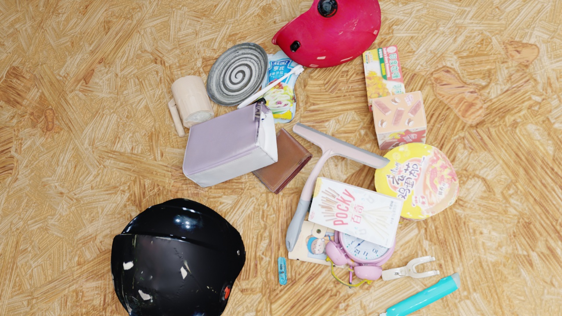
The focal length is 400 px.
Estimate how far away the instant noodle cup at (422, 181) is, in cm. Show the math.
Opposite edges: (374, 182), (459, 182)
True size across the line of sight ≈ 15.8 cm
Size in pixels = 459 - 374 = 85 px
Depth = focal length * true size / size in pixels = 400 * 15.8 / 85 = 74.4 cm
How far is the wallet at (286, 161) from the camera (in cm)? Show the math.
Opposite edges: (298, 141), (261, 181)
True size across the line of sight ≈ 12.1 cm
Size in pixels = sqrt((298 - 261)^2 + (181 - 141)^2) = 54 px
Depth = focal length * true size / size in pixels = 400 * 12.1 / 54 = 89.6 cm
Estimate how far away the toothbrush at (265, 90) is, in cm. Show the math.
Opposite edges: (239, 108), (302, 67)
True size across the line of sight ≈ 17.6 cm
Size in pixels = sqrt((302 - 239)^2 + (108 - 67)^2) = 75 px
Depth = focal length * true size / size in pixels = 400 * 17.6 / 75 = 93.9 cm
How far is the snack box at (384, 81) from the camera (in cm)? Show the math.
Opposite edges: (395, 45), (369, 110)
True size across the line of sight ≈ 15.0 cm
Size in pixels = sqrt((395 - 369)^2 + (110 - 45)^2) = 70 px
Depth = focal length * true size / size in pixels = 400 * 15.0 / 70 = 85.7 cm
